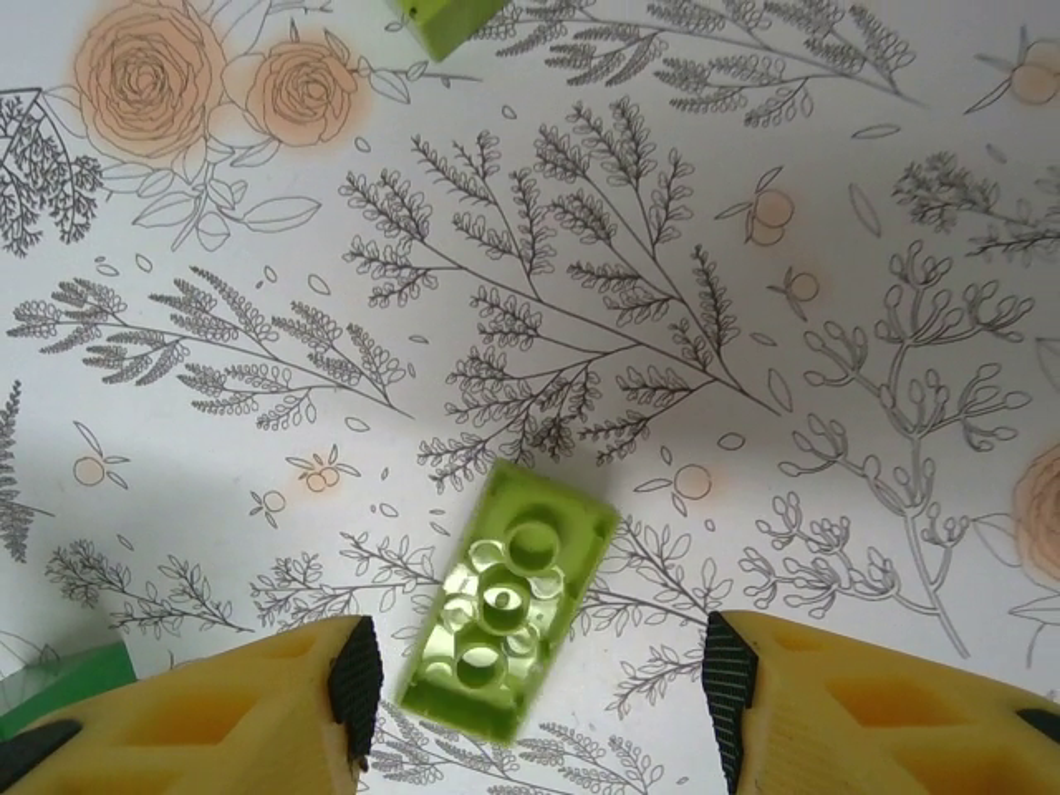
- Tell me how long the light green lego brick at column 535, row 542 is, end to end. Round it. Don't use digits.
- six centimetres
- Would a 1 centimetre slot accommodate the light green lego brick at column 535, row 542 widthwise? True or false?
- false
